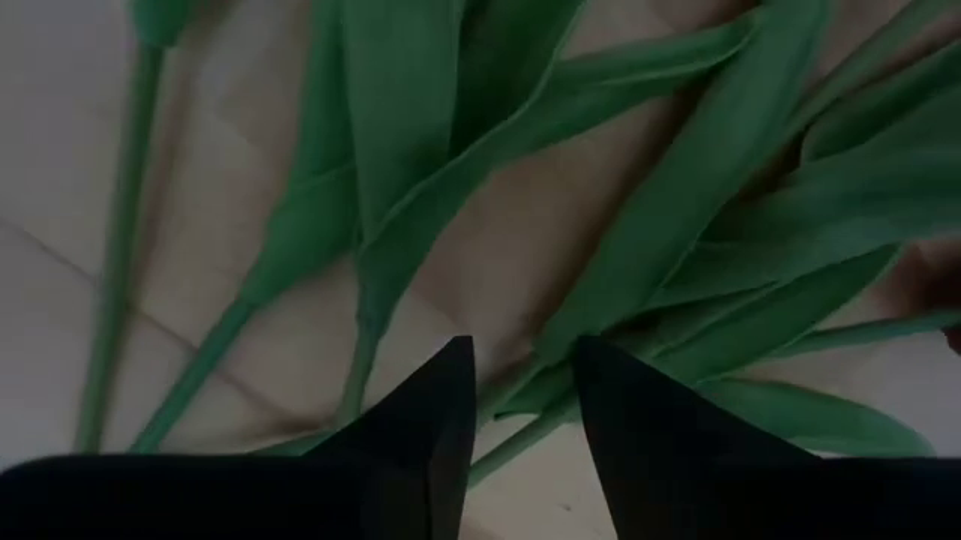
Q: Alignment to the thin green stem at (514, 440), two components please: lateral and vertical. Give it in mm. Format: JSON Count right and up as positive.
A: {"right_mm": -3, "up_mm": -30}
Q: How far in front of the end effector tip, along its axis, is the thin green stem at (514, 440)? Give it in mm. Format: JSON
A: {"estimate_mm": 7}
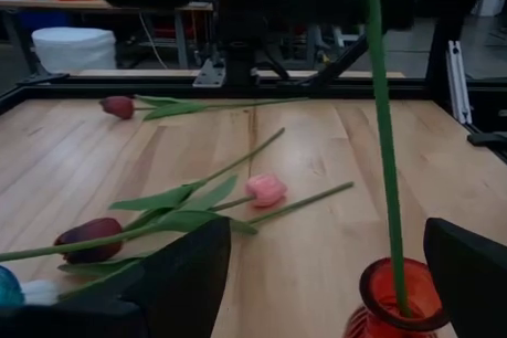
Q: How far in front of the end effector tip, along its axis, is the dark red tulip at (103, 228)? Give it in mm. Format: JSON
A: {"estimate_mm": 167}
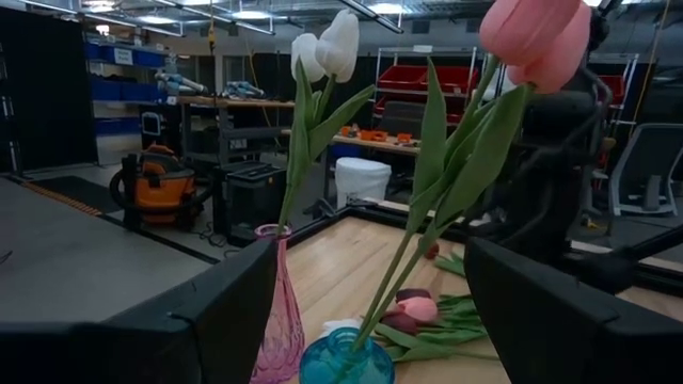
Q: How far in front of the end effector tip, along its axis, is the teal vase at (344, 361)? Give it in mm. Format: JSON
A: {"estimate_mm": 99}
